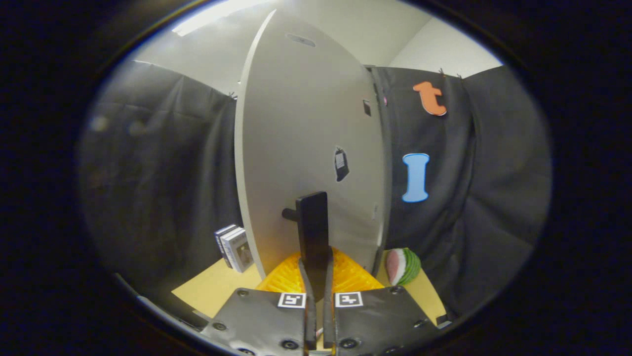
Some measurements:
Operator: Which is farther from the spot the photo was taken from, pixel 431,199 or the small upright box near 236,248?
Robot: pixel 431,199
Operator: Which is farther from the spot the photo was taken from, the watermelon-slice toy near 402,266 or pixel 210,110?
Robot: pixel 210,110
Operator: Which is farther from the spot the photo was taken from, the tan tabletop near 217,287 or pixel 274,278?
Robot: the tan tabletop near 217,287
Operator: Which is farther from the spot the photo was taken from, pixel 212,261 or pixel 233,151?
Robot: pixel 233,151
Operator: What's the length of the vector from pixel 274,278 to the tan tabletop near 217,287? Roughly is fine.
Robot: 0.76 meters
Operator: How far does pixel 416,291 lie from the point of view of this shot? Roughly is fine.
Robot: 0.43 meters
